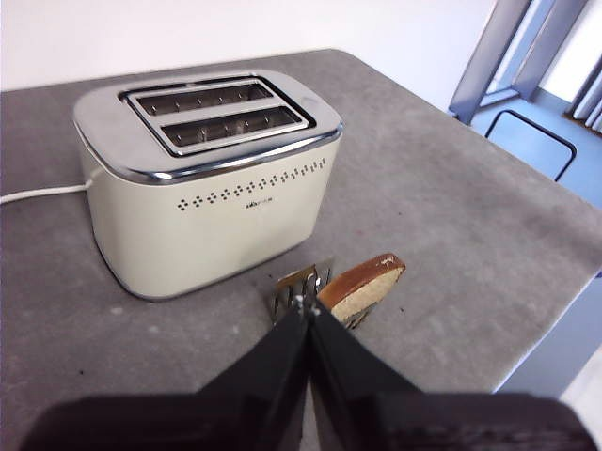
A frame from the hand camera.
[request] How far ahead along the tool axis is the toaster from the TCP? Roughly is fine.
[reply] roughly 235 mm
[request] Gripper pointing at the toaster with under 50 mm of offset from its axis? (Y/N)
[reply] N
